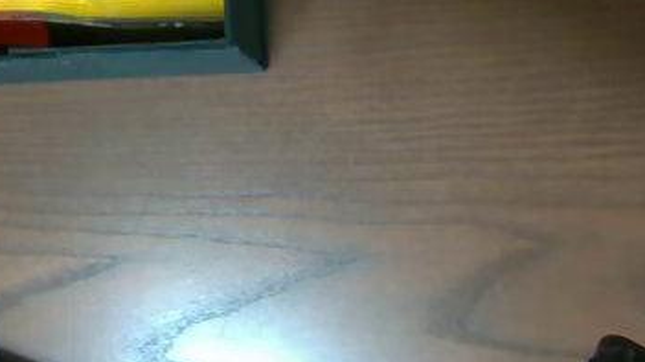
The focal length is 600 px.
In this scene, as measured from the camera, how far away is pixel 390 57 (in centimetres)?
27.2

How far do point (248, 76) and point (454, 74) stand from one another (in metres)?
0.094

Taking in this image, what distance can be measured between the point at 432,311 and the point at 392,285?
0.072ft

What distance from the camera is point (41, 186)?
0.278 m

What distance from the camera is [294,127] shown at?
10.81 inches

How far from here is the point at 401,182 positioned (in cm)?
27.6

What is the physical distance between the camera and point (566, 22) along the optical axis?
27.0 cm

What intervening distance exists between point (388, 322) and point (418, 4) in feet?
0.480

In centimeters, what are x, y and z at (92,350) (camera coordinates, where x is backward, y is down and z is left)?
(-28.3, 8.1, 11.1)

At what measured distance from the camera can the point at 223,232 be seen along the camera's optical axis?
10.96 inches

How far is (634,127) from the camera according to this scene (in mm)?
272

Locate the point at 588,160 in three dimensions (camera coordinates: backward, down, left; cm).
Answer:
(-27.4, -0.9, -12.0)

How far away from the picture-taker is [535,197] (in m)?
0.275

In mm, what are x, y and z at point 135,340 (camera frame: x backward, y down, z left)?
(-283, 76, 90)

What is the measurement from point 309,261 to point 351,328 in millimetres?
37

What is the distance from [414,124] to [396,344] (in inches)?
4.03

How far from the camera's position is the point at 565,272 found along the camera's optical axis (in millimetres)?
277
